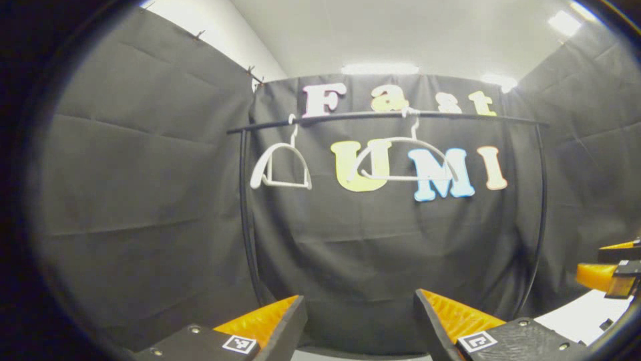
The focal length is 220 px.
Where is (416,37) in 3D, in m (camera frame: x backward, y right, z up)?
(-1.858, 1.069, 2.030)

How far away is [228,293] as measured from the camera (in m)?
0.894

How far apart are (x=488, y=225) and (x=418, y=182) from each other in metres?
0.544

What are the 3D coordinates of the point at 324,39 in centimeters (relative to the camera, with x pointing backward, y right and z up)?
(-218.7, -3.1, 204.5)

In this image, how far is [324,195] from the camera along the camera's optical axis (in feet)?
3.581

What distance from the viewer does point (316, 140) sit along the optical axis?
3.992ft

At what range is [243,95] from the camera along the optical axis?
1347 mm

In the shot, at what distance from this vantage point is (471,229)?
0.944m

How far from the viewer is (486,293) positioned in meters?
0.879

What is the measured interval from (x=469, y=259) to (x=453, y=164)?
64.4 centimetres

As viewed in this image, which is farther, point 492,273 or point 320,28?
point 320,28

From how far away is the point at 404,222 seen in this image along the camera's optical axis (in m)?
0.993

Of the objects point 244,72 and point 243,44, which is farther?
point 243,44

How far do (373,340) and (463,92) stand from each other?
78.14 inches

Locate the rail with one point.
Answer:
[382,115]

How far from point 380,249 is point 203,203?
0.909m

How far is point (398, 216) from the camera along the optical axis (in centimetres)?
100.7

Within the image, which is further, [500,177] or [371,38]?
[371,38]
